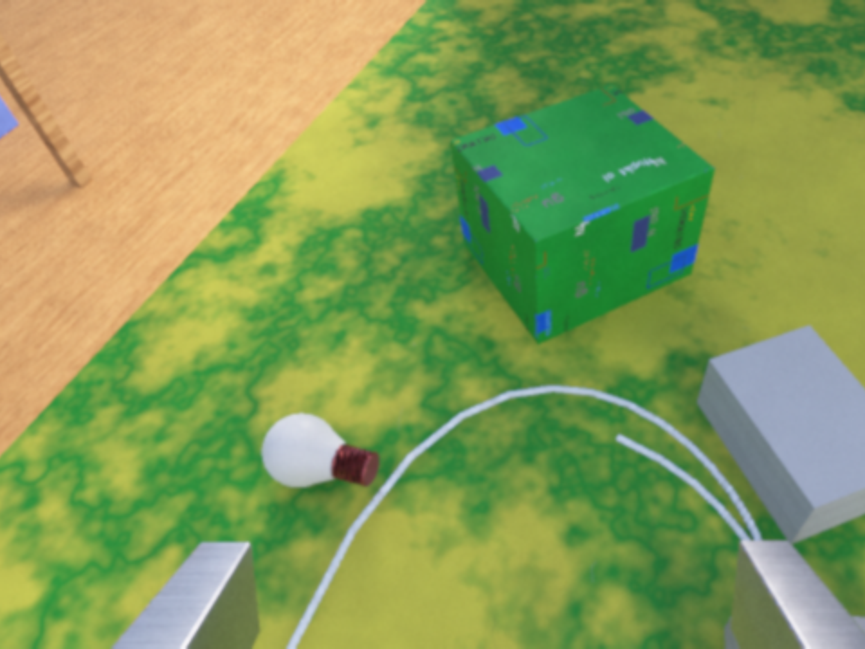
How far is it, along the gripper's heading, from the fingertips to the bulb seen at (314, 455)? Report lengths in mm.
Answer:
roughly 200 millimetres
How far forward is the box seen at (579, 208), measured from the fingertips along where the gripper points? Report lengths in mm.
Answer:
roughly 251 millimetres
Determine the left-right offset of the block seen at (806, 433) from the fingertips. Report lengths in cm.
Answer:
right by 13.5 centimetres
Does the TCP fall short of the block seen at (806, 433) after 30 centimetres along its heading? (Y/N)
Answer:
N
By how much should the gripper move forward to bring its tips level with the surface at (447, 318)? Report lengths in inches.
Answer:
roughly 11.8 inches
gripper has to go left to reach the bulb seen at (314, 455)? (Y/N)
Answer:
Y
